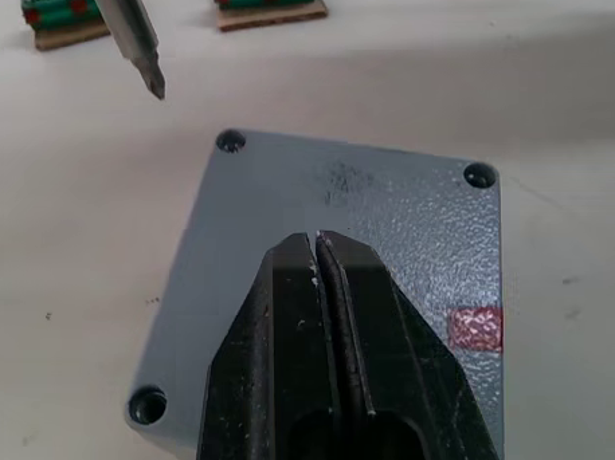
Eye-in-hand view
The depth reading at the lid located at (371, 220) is 12.2 cm.
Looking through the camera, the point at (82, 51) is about 22.7 cm away.
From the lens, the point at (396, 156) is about 13.2 cm away.
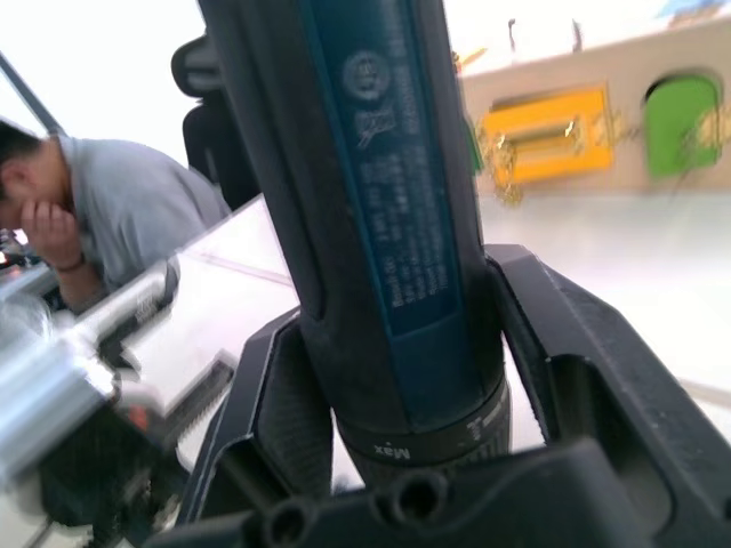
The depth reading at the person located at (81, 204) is 88.0 cm.
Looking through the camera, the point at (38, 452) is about 12.6 cm away.
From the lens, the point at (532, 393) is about 6.3 cm away.
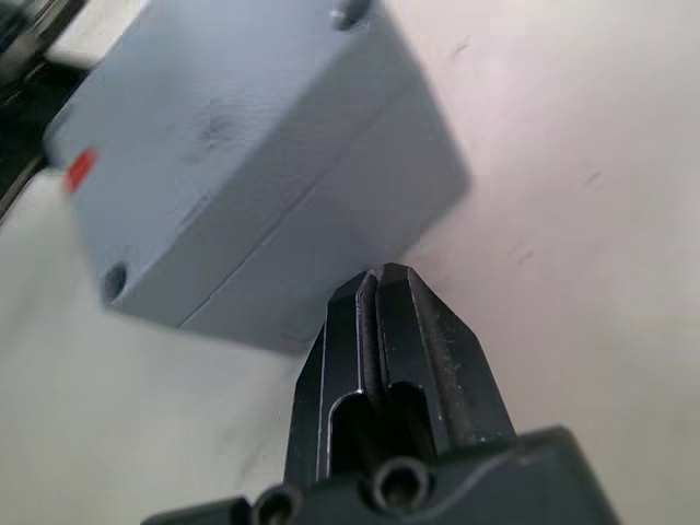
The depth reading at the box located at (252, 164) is 6.7 cm.
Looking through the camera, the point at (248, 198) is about 7.2 cm away.
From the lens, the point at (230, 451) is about 10.3 cm away.
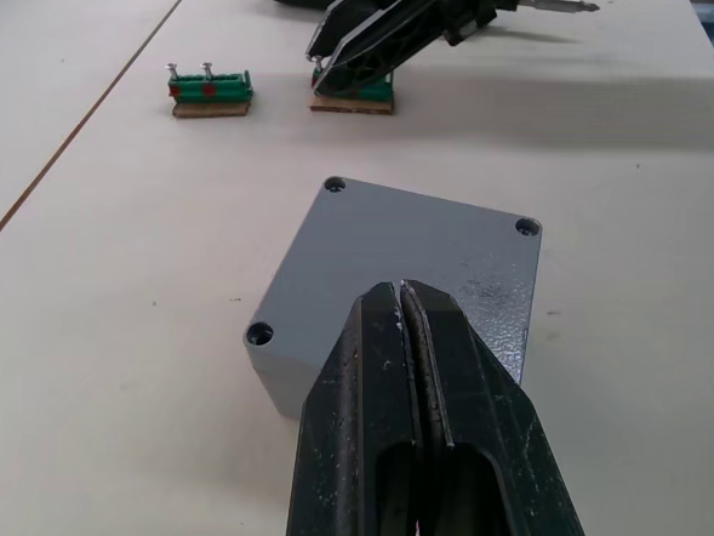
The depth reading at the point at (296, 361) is 13.0 cm.
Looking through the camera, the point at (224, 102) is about 28.1 cm away.
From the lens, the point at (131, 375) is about 18.7 cm away.
